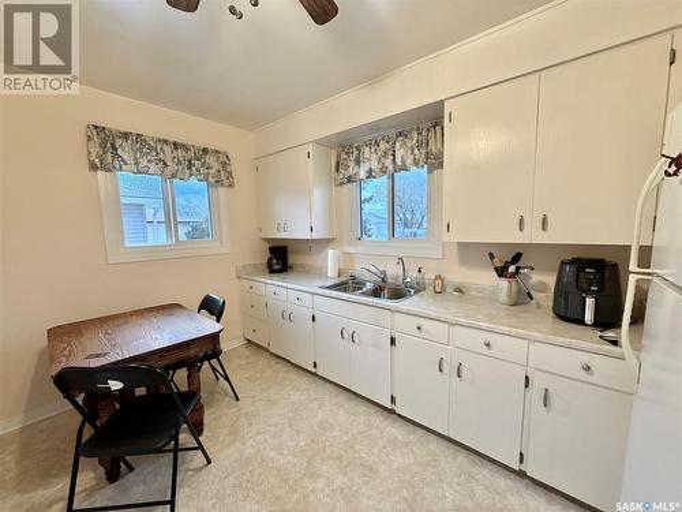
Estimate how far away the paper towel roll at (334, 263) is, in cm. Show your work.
Edge pixels: (334, 249), (332, 278)
True span ≈ 30.2 cm
Apparent span = √((334 - 332)² + (278 - 249)²) = 29 px
Focal length ≈ 280 px
Depth = focal length × true span / apparent span = 280 × 30.2 / 29 = 291.6 cm
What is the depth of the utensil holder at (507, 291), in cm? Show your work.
Edge pixels: (509, 277), (509, 305)
True span ≈ 17.7 cm
Apparent span = 305 - 277 = 28 px
Depth = focal length × true span / apparent span = 280 × 17.7 / 28 = 177.0 cm
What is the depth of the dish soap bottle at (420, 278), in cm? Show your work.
Edge pixels: (420, 266), (420, 290)
True span ≈ 20.8 cm
Apparent span = 290 - 266 = 24 px
Depth = focal length × true span / apparent span = 280 × 20.8 / 24 = 242.7 cm
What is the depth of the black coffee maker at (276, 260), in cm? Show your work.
Edge pixels: (278, 245), (278, 273)
True span ≈ 33.3 cm
Apparent span = 273 - 245 = 28 px
Depth = focal length × true span / apparent span = 280 × 33.3 / 28 = 333.0 cm
